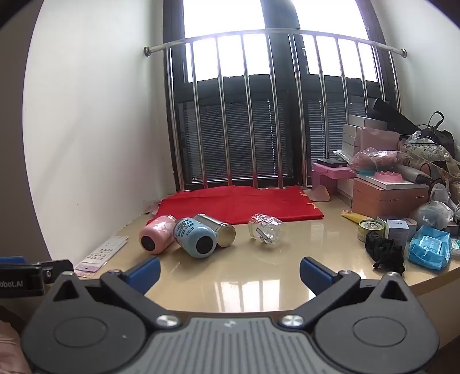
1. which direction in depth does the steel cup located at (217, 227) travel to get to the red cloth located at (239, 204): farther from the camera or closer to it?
Farther.
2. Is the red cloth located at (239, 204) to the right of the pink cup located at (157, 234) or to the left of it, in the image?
Right.
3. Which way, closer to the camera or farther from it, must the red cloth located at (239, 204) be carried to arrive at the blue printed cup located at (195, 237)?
Closer.
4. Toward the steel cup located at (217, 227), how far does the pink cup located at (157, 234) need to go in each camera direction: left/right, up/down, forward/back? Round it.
Right by 15cm / up by 2cm / forward by 3cm.
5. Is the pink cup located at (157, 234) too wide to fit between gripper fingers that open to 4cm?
Yes.
